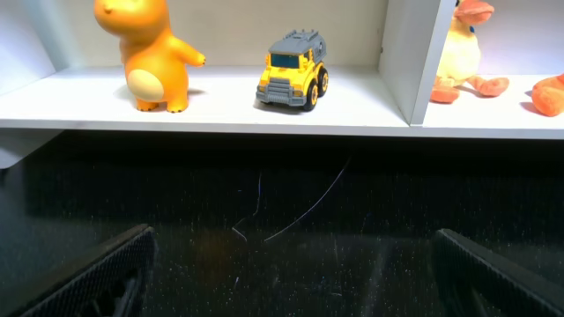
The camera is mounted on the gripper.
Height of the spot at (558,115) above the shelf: 0 millimeters
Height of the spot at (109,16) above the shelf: 107 millimeters
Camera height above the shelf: 145 millimeters
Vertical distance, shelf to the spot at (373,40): 34 millimeters
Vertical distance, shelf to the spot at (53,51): 30 millimeters
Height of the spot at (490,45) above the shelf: 35 millimeters
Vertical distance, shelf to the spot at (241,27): 56 millimeters
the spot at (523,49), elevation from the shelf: 29 millimeters
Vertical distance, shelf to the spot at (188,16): 73 millimeters
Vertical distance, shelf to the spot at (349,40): 34 millimeters
